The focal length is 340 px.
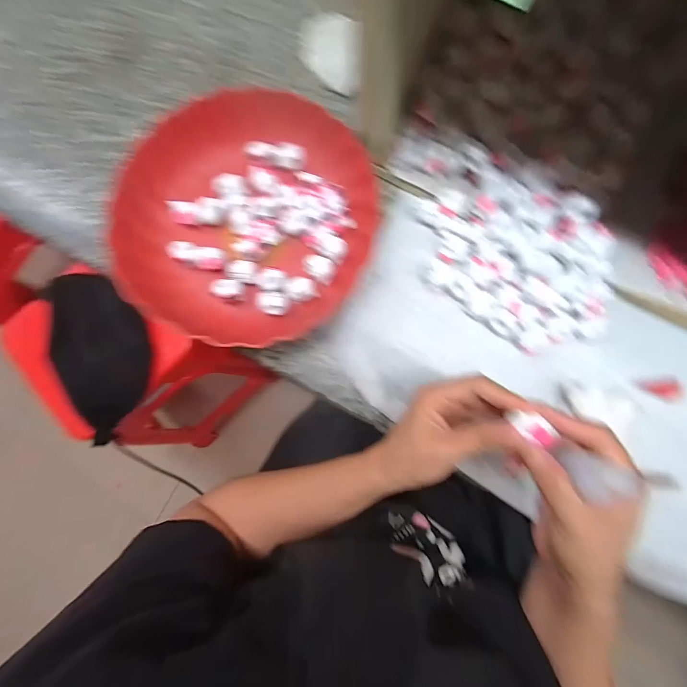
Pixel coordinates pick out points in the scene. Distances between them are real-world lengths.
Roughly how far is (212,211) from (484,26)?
0.964ft

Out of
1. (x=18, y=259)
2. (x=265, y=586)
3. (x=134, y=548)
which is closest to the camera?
(x=265, y=586)

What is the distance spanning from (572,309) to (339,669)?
1.039ft

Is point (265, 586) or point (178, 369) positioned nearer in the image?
point (265, 586)

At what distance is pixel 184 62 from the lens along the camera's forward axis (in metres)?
0.399

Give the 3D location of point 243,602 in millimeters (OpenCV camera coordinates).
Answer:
(-62, 160, 212)

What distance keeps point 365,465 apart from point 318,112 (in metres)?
0.315

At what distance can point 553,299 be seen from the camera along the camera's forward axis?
0.996 ft

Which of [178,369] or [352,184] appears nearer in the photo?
[352,184]

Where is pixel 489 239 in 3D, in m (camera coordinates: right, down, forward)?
(0.136, -0.097, 0.319)

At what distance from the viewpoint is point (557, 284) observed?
310 mm

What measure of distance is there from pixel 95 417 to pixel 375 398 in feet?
1.897

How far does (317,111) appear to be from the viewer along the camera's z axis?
12.40 inches

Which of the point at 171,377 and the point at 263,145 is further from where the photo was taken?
the point at 171,377

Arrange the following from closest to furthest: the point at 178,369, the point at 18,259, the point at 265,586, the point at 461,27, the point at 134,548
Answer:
the point at 265,586 → the point at 134,548 → the point at 461,27 → the point at 178,369 → the point at 18,259

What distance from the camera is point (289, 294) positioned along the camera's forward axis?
12.90 inches

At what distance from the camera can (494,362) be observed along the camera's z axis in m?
0.324

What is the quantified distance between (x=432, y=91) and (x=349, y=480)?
34.8 centimetres

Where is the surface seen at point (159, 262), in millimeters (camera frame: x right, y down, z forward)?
(-178, -78, 331)

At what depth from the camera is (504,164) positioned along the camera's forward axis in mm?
305

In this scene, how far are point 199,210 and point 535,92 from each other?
1.072 ft

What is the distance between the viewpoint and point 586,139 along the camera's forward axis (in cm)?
29.9

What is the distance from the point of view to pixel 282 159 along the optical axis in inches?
13.82
